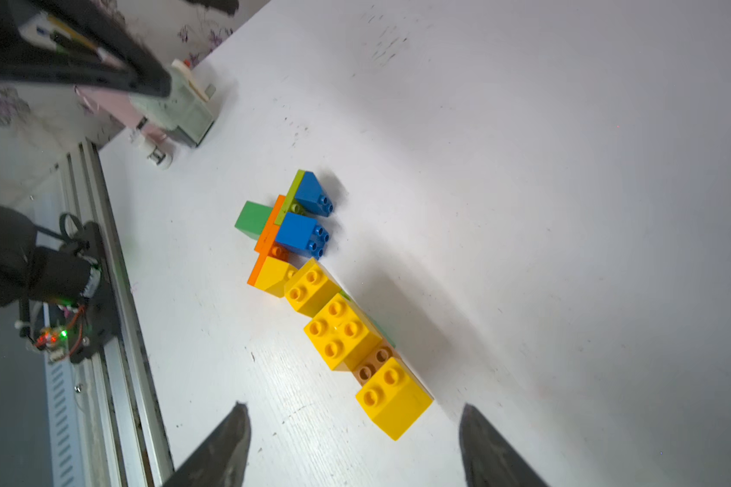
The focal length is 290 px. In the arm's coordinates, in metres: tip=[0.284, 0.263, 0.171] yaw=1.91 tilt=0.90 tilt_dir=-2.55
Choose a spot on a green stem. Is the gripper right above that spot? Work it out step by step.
Green stem: pixel (292, 196)
Spot straight below the gripper: (387, 408)
Offset right in the image ~ -0.103 m
Offset up in the image ~ 0.184 m
Image right, in the arm's axes = (cos(yaw), sin(yaw)) = (cos(1.91), sin(1.91)) = (-0.333, 0.943)
Image up, in the arm's axes = (-sin(yaw), cos(yaw)) = (-0.943, -0.333)
Move = offset right * image right + offset up * image up = -0.103 * (-0.333, 0.943) + 0.184 * (-0.943, -0.333) = (-0.139, -0.158) m
Target = tip + move = (0.284, 0.263) + (-0.139, -0.158) = (0.145, 0.105) m
Distance to move = sqrt((-0.139)**2 + (-0.158)**2) = 0.210 m
Lined up (within 0.02 m)? 0.210 >= 0.02, so no
